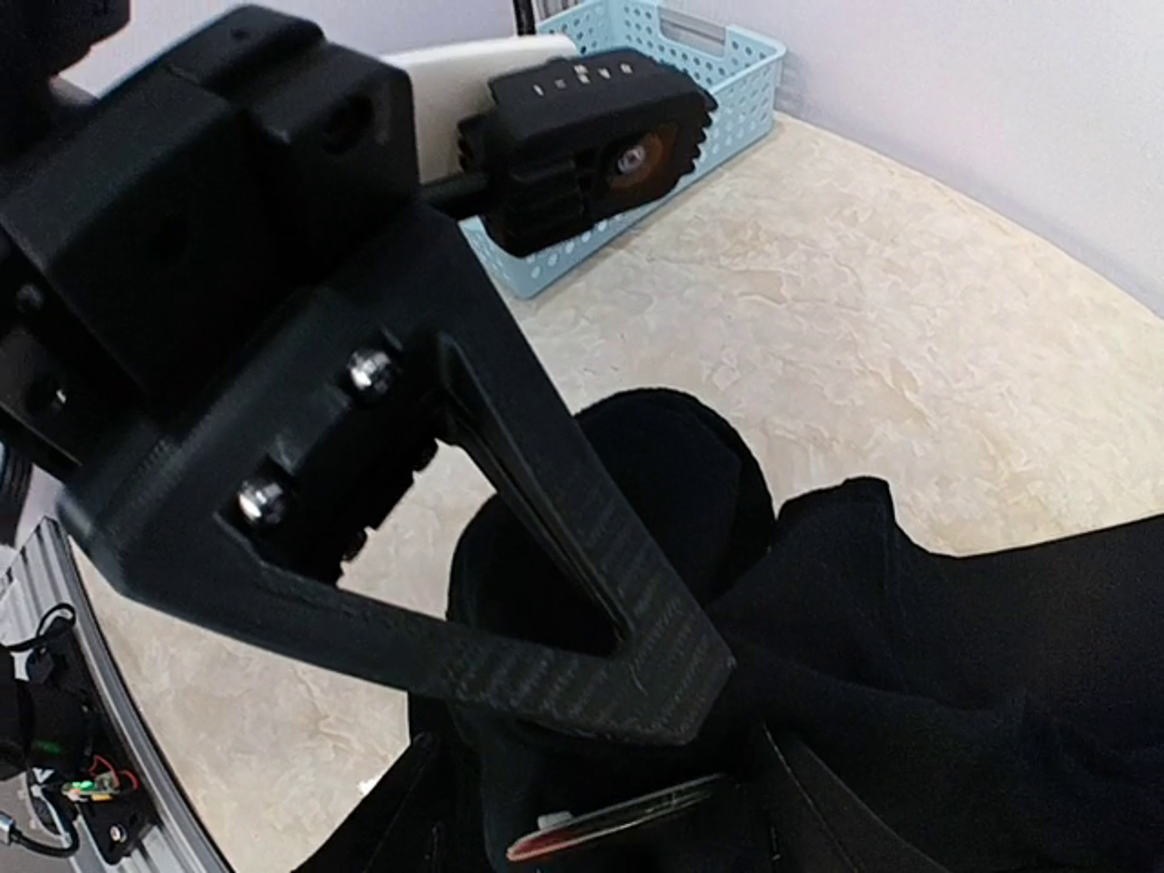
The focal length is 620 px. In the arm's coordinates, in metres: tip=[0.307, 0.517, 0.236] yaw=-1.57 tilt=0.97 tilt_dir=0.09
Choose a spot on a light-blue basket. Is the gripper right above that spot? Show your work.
Light-blue basket: pixel (741, 73)
Spot straight below the gripper: (593, 756)
Offset right in the picture ≈ 0.103 m
Offset up in the picture ≈ 0.420 m
Picture right, in the arm's axes = (cos(yaw), sin(yaw)) = (cos(-1.57), sin(-1.57)) = (0.001, -1.000)
Picture up, in the arm's axes = (-sin(yaw), cos(yaw)) = (1.000, 0.001)
Move = offset right × picture right + offset up × picture up = 0.103 × (0.001, -1.000) + 0.420 × (1.000, 0.001) = (0.420, -0.103) m
Goal = tip + move = (0.307, 0.517) + (0.420, -0.103) = (0.727, 0.414) m
Distance to move = √(0.420² + (-0.103)²) = 0.432 m
Lined up (within 0.02 m)? 0.432 ≥ 0.02, so no
